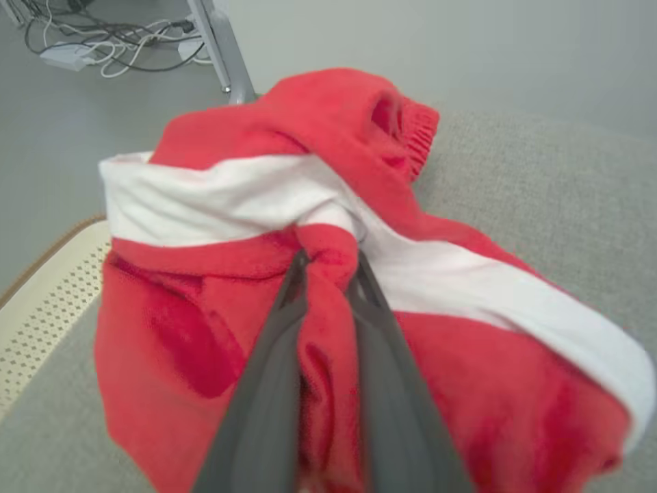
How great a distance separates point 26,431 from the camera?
153mm

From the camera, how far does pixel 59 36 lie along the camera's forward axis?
1.179 meters

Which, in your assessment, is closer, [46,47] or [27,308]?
[27,308]

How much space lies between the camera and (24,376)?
0.444 meters

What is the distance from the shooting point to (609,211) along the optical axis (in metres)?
0.153

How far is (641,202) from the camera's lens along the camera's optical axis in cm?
15.4

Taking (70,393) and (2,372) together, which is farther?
(2,372)

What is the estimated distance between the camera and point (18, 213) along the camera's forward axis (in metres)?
0.795

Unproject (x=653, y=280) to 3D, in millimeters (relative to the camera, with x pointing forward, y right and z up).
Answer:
(132, 136, -14)

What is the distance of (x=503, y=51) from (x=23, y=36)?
179.8 centimetres

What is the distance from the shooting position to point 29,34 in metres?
1.275

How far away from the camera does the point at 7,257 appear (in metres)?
0.736

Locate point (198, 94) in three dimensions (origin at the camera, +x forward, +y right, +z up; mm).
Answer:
(891, -348, 407)

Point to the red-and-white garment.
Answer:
[228,205]

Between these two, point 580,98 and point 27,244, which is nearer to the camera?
point 580,98

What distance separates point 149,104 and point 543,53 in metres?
0.927

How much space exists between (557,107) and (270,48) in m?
0.478

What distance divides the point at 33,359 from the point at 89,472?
0.448m
